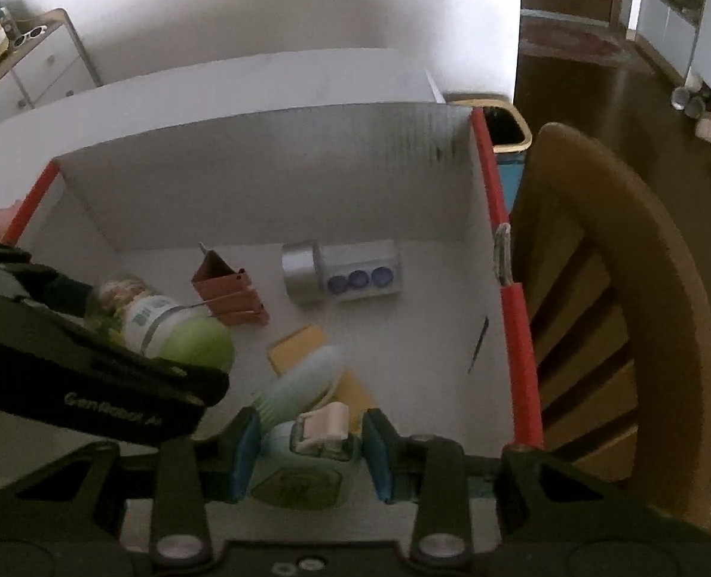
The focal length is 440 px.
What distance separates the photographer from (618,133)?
1419 millimetres

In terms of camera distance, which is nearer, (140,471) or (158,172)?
(140,471)

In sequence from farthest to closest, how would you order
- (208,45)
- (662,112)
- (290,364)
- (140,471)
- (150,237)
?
1. (662,112)
2. (208,45)
3. (150,237)
4. (290,364)
5. (140,471)

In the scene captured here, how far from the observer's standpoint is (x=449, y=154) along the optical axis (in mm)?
243

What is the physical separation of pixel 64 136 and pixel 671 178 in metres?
1.734

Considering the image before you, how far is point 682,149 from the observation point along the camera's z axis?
136.3 centimetres

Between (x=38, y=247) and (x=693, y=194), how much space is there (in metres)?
1.762

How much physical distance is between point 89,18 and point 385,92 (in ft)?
3.486

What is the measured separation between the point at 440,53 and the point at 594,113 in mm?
849

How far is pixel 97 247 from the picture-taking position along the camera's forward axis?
11.24 inches

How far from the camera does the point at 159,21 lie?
0.957 metres

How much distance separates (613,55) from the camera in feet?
5.792

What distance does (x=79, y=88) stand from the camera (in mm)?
1018

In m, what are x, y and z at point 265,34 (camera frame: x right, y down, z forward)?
(-0.224, -0.674, 1.019)

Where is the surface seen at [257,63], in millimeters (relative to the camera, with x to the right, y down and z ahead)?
(-115, -277, 484)

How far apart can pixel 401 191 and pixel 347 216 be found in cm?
3.9

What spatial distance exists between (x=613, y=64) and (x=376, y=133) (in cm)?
221.0

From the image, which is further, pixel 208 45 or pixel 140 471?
pixel 208 45

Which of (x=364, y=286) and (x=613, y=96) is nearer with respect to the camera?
(x=364, y=286)

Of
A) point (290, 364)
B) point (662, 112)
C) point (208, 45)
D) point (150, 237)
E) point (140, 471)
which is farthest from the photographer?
point (662, 112)

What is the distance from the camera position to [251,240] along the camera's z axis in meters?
0.299

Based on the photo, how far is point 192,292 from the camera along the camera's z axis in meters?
0.283

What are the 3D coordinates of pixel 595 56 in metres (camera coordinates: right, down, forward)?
(1.193, -1.163, 1.751)
